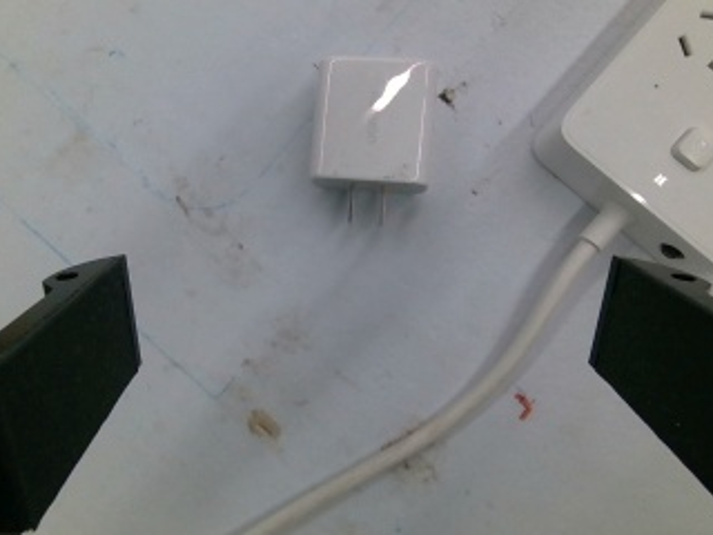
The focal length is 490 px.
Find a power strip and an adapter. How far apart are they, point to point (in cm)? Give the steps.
Power strip: pixel (691, 123), depth: about 17.4 cm
Adapter: pixel (375, 121), depth: about 18.7 cm
Offset in the image plane: about 11.3 cm
Depth offset = 18.7 - 17.4 = 1.3 cm
Distance = sqrt(offset in the image plane^2 + depth offset^2) = sqrt(11.3^2 + 1.3^2) = 11.4 cm
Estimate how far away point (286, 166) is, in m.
0.217
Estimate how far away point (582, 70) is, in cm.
20.6
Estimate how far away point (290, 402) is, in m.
0.214
